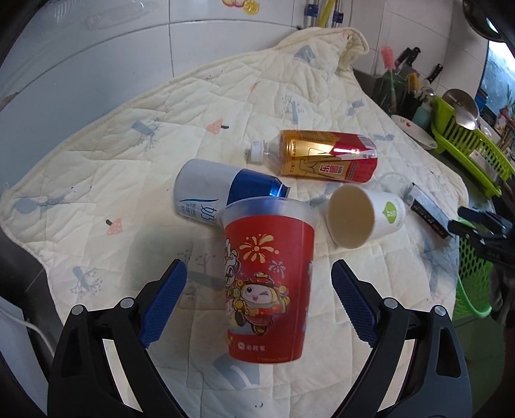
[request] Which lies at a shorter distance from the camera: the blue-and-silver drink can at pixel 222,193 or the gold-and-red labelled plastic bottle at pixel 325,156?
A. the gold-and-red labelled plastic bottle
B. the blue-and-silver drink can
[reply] B.
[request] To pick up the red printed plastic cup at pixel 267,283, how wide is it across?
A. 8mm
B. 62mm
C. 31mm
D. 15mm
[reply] B.
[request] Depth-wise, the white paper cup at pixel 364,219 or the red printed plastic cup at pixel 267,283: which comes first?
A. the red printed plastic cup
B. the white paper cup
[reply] A.
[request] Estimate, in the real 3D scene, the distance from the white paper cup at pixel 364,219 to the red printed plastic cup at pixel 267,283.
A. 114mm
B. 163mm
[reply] A.
